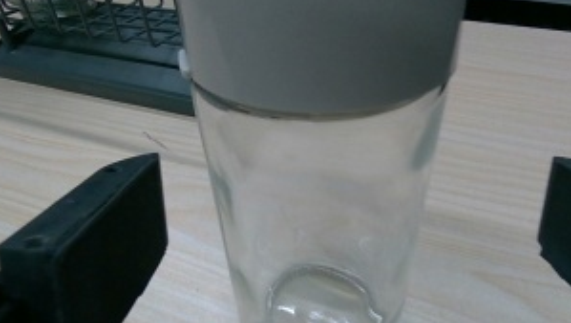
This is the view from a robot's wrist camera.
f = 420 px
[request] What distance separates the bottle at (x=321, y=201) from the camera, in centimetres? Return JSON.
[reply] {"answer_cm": 8.7}
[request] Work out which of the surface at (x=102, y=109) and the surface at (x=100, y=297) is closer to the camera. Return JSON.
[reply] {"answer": "surface at (x=100, y=297)"}
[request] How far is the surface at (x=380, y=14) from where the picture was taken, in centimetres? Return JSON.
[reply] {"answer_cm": 6.4}
